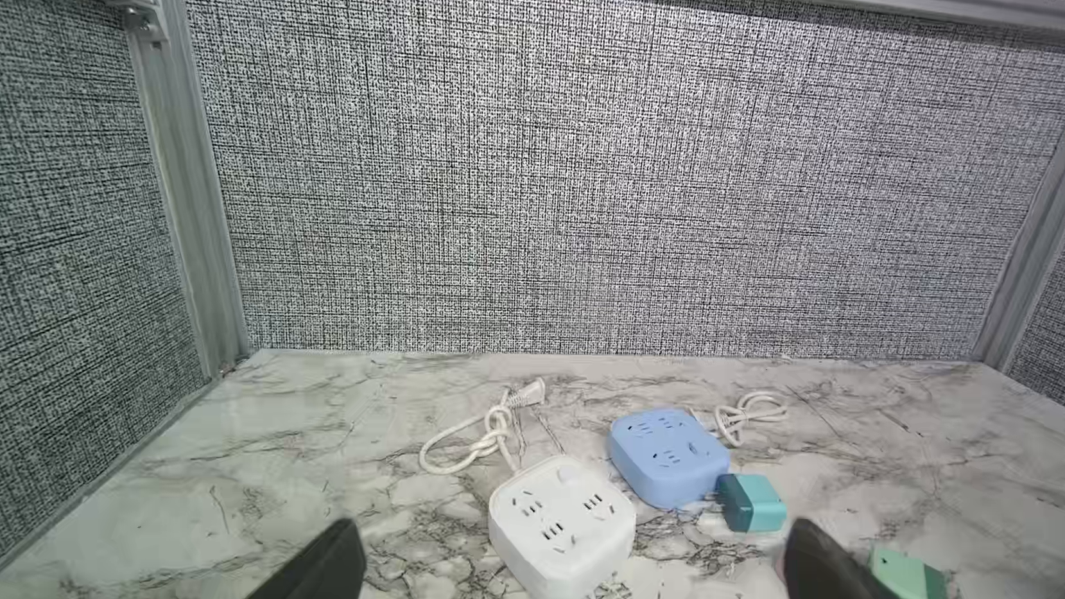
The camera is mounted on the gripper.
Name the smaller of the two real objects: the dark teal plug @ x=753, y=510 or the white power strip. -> dark teal plug
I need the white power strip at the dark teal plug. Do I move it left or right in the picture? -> right
